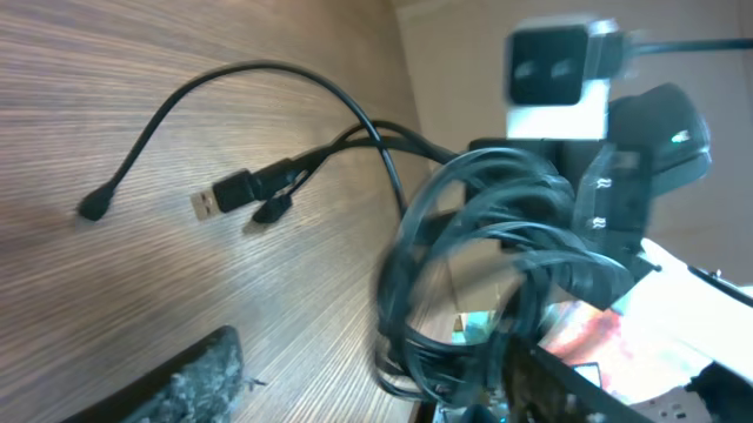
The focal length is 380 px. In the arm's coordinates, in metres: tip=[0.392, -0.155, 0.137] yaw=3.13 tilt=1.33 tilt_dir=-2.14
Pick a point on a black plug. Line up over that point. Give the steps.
Black plug: pixel (92, 207)
Spot straight below the gripper: (27, 372)
Error right in the image ≈ -0.004 m
Error up in the image ≈ 0.074 m
Image right, in the arm's axes = (cos(yaw), sin(yaw)) = (cos(3.13), sin(3.13)) = (-1.000, 0.012)
Image up, in the arm's axes = (-sin(yaw), cos(yaw)) = (-0.012, -1.000)
Move = error right * image right + error up * image up = -0.004 * (-1.000, 0.012) + 0.074 * (-0.012, -1.000) = (0.003, -0.074) m
Target = tip + move = (0.392, -0.155) + (0.003, -0.074) = (0.395, -0.229) m
Length of the move = sqrt(0.003^2 + (-0.074)^2) = 0.074 m
Lined up to begin with (within 0.02 m)? 0.074 >= 0.02, so no
